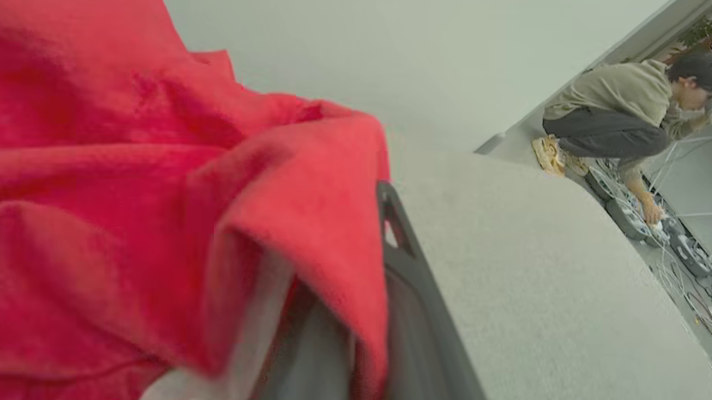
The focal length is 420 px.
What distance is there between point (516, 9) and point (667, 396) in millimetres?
610

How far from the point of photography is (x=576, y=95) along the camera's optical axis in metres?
1.842

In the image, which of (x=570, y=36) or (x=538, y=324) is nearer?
(x=538, y=324)

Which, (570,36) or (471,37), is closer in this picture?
(471,37)

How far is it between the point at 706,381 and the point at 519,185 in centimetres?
37.4

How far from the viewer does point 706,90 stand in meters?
1.659

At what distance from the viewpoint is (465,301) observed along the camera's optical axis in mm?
338

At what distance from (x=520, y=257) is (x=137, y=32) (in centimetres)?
41.4

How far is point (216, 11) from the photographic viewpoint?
528mm

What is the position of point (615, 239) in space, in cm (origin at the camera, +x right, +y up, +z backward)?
(42.8, -6.5, -70.4)

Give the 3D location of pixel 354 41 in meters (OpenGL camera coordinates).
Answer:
(-0.002, 0.256, -0.660)

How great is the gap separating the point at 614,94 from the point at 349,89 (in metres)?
1.515

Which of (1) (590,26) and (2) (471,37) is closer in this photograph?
(2) (471,37)

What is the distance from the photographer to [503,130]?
3.664ft

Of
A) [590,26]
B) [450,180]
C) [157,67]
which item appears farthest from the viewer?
[590,26]

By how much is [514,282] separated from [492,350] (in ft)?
0.321

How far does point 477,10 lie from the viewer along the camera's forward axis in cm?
69.3

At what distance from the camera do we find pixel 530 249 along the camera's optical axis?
47.1 centimetres

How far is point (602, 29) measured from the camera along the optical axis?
871mm

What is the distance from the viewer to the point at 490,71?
2.831ft

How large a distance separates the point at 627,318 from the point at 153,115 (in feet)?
1.934

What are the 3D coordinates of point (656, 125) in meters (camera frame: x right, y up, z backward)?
(1.222, 0.300, -1.679)

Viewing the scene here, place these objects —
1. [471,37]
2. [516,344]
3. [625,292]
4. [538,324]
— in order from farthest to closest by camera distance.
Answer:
1. [471,37]
2. [625,292]
3. [538,324]
4. [516,344]
